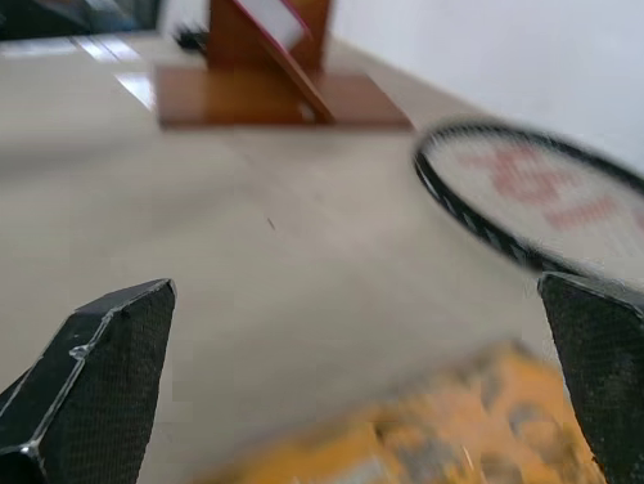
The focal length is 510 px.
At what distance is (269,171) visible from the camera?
449 millimetres

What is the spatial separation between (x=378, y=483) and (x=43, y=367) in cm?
18.1

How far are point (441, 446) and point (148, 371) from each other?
0.182 meters

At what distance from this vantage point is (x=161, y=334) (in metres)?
0.095

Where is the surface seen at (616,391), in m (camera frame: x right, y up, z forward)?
(0.045, -0.023, 0.078)

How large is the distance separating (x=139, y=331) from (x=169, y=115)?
0.456m

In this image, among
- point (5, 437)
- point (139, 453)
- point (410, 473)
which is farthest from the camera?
point (410, 473)

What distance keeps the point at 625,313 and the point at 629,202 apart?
0.488m

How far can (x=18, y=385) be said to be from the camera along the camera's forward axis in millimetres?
63

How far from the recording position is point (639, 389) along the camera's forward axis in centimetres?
7.3

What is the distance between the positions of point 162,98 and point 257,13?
0.139 m

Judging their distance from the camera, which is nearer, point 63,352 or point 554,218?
point 63,352

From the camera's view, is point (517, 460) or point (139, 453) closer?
point (139, 453)

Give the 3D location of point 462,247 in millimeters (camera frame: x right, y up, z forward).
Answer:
(109, -4, 399)

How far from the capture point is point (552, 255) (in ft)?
1.308

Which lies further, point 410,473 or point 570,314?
point 410,473

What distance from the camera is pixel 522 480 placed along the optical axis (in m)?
0.223

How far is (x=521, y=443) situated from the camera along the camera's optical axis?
239 mm

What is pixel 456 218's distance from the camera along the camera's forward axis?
0.431 meters

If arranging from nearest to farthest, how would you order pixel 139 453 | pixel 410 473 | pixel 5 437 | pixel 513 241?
pixel 5 437 → pixel 139 453 → pixel 410 473 → pixel 513 241

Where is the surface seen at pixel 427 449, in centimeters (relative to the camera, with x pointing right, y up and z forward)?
(4.7, -9.4, 23.0)

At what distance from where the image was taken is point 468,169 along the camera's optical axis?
0.505m

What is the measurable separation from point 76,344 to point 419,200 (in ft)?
1.314
